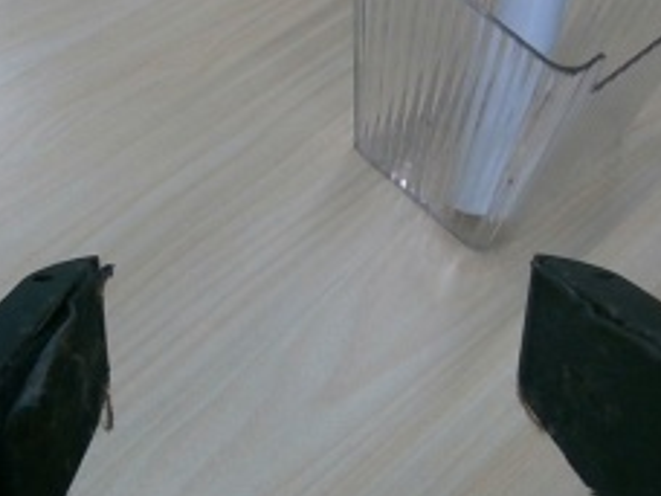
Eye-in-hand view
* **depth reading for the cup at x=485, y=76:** 20.0cm
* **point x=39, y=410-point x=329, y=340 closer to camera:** point x=39, y=410
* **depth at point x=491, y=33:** 18.6cm
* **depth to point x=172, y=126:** 30.3cm
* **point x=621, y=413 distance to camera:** 8.0cm
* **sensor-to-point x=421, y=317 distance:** 25.5cm
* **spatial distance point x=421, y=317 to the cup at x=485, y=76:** 9.9cm
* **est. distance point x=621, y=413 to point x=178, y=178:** 23.8cm
